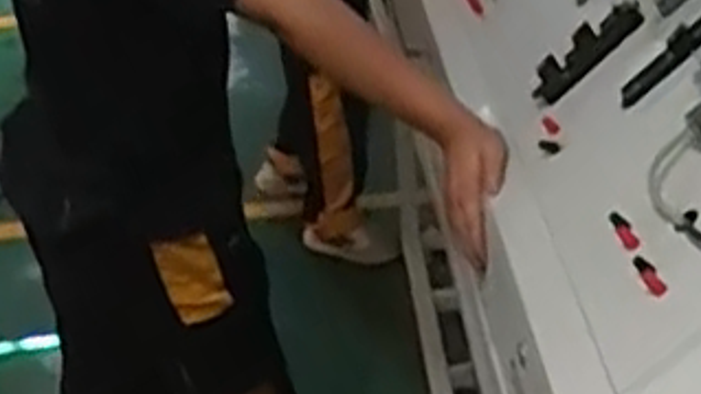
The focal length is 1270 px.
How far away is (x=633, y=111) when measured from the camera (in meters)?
1.237

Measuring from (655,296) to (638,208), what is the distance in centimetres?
11.5

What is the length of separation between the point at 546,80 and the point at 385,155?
151.9 centimetres

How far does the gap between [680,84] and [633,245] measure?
195 mm

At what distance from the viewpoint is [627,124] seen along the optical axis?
124.5 centimetres

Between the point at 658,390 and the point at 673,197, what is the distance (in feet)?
0.878

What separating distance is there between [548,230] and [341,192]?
1.738 meters

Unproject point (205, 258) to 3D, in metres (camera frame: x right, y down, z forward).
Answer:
(-0.183, 0.078, 1.625)

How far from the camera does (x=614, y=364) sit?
1008 mm

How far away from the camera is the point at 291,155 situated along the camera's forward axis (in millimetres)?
2920

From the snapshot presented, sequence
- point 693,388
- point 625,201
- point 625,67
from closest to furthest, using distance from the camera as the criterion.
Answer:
point 693,388
point 625,201
point 625,67

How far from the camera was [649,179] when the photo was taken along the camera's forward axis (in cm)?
109.9

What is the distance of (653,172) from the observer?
1098 mm

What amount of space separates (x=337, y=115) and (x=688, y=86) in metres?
1.603

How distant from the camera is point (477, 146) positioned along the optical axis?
52.86 inches

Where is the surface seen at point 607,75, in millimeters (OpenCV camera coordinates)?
(274, -129, 1345)

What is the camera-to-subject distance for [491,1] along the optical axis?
1718mm

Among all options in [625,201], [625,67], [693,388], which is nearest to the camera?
[693,388]

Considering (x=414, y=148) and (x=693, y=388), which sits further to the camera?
(x=414, y=148)

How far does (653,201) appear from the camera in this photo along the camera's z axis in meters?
1.106

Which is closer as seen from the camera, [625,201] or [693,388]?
[693,388]

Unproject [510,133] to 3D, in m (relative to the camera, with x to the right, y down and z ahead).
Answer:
(0.179, -0.071, 1.407)

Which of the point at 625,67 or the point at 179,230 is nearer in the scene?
the point at 625,67
